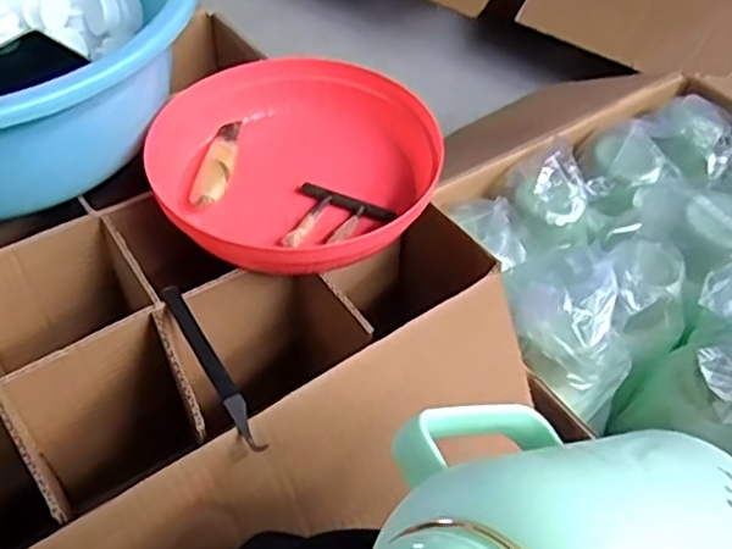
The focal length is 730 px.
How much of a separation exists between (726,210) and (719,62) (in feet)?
2.06

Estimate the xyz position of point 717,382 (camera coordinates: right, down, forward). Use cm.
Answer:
(32.1, 9.9, 66.2)

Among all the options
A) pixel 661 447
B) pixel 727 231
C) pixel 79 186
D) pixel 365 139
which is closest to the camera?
pixel 661 447

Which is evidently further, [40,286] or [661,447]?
[40,286]

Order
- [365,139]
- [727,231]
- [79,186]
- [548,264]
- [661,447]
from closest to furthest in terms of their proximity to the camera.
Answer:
[661,447], [79,186], [365,139], [548,264], [727,231]

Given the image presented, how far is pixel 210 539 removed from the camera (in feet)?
1.45

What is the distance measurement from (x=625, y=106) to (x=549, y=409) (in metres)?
0.51

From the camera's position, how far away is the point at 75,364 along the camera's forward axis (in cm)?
48.9

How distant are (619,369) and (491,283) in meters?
0.24

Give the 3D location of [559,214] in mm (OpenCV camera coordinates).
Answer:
(215, -67, 807)

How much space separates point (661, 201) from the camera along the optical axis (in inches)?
33.26

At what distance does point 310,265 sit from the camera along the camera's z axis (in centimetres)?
51.9

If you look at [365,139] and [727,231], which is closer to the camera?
[365,139]

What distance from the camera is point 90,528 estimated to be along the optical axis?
408mm

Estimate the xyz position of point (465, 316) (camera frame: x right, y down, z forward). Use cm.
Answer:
(7.3, 3.1, 53.6)

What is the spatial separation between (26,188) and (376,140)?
0.921 ft

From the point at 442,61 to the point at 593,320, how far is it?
104.1 cm

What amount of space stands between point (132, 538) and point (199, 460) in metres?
0.06

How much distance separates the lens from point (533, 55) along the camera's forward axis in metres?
1.44

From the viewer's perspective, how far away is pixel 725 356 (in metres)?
0.66

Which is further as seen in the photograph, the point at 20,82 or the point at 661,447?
the point at 20,82

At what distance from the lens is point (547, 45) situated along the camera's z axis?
1405 millimetres

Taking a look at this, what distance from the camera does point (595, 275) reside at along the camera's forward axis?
27.72 inches
